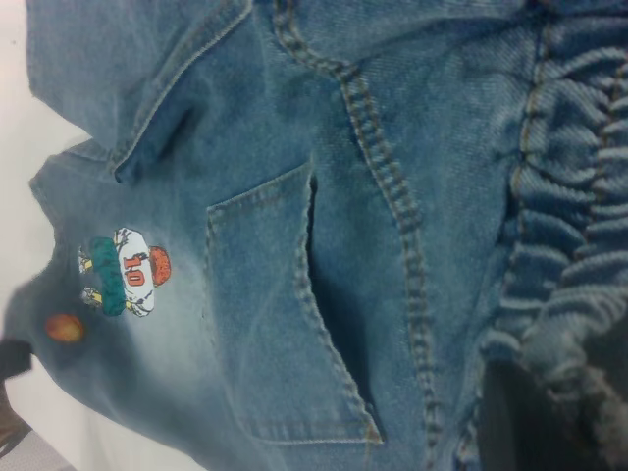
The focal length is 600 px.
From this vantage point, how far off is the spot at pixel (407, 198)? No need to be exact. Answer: 184 millimetres
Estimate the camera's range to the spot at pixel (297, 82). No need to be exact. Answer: 195 millimetres
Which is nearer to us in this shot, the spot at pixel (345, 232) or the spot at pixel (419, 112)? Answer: The spot at pixel (419, 112)
